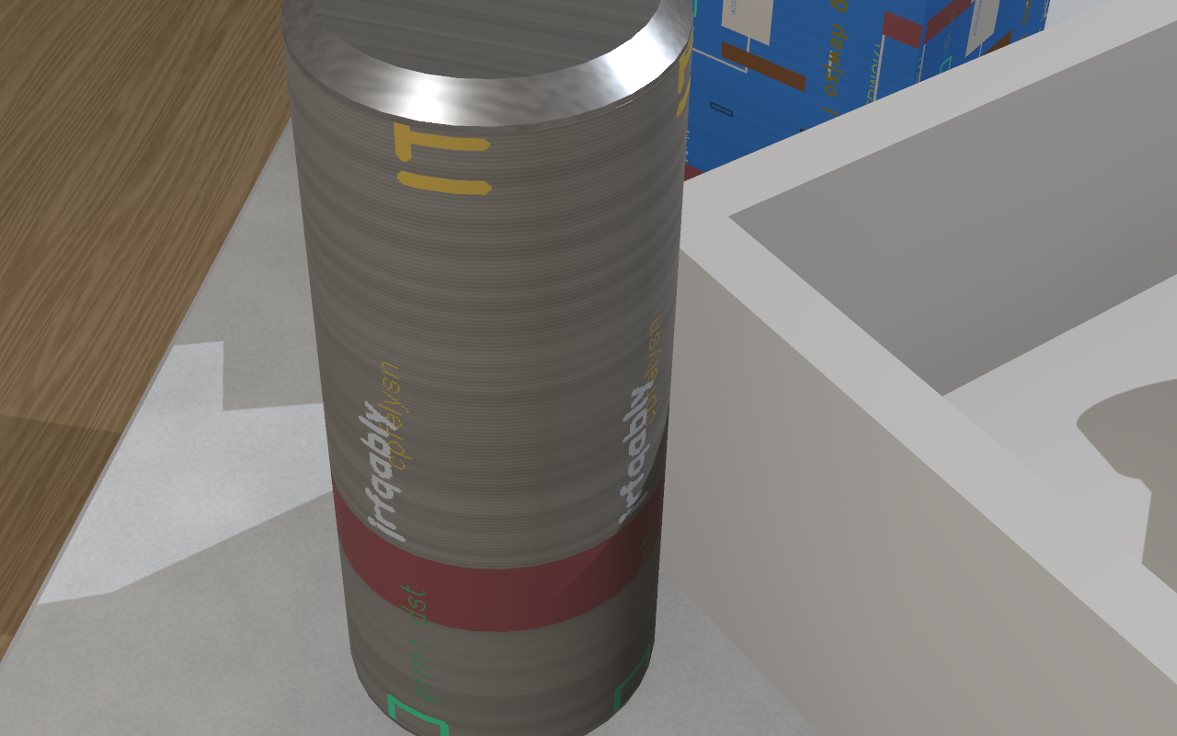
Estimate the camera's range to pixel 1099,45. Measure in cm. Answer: 33.7 centimeters
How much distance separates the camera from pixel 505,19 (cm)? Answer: 23.2 centimeters
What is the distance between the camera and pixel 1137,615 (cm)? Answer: 24.0 centimeters
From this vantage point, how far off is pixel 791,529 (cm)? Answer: 29.8 centimeters
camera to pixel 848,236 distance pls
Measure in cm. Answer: 32.2 centimeters
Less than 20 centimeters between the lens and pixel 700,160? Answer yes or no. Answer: No
